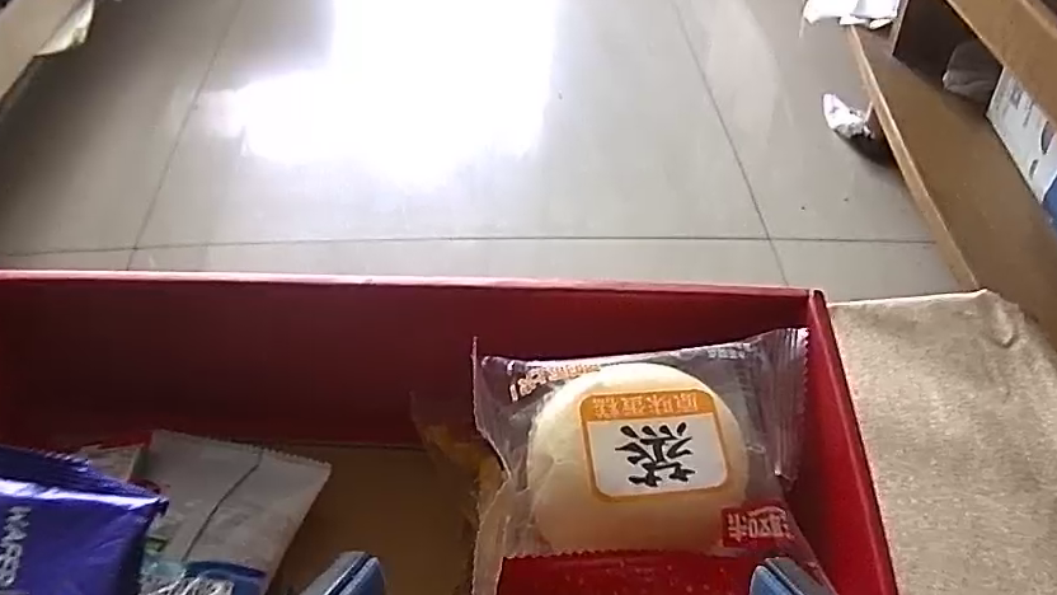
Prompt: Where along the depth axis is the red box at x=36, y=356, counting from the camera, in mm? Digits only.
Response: 283

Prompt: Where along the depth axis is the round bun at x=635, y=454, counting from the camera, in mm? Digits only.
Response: 232

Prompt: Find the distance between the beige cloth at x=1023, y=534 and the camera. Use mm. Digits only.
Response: 304

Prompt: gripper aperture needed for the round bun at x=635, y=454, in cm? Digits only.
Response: 5.5

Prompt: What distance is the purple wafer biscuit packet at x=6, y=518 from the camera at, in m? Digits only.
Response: 0.206

